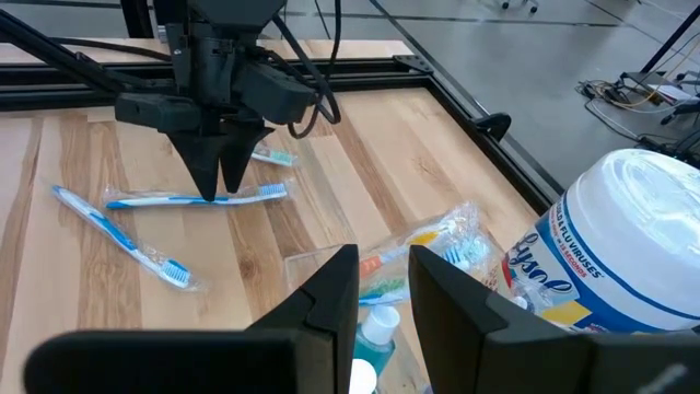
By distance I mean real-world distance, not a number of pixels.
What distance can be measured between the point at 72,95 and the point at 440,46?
3043 mm

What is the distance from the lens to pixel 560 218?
23.5 cm

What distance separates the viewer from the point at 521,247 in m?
0.274

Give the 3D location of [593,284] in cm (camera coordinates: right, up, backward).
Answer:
(14.6, -5.1, -21.1)

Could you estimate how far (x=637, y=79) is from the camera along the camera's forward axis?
312.5 cm

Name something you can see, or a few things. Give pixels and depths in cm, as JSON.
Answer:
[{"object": "white-lidded yellow jar", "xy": [623, 252], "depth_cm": 19.6}, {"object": "wrapped blue-white toothbrush", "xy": [165, 199], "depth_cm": 38.0}]

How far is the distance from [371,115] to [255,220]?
27.8cm

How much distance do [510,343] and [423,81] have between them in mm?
664

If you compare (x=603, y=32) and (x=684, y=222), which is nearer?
(x=684, y=222)

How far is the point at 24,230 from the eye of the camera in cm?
33.2

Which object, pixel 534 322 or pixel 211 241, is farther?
pixel 211 241

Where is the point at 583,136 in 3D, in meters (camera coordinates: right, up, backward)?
(1.663, 0.447, -2.508)

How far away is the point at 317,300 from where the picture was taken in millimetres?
69

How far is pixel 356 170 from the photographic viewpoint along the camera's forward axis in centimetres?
48.1

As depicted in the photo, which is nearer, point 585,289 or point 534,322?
point 534,322

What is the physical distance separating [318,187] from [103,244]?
9.14 inches

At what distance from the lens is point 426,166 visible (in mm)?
517

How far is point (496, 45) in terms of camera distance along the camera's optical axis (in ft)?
10.746
